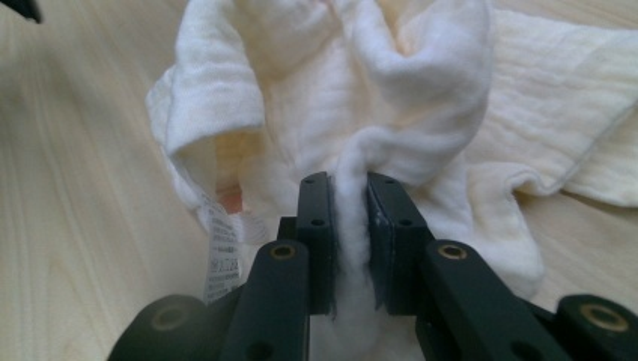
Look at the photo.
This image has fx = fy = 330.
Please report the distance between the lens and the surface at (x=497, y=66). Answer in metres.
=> Estimated at 0.133 metres.
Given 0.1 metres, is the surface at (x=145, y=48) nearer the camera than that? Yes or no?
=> no
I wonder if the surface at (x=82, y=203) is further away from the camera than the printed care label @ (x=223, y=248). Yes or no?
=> yes
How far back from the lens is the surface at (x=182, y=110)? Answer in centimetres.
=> Estimated at 9.6 centimetres.
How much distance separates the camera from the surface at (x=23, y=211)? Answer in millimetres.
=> 166 millimetres.
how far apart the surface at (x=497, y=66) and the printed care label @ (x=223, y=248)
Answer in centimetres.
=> Best guess: 12.7 centimetres.
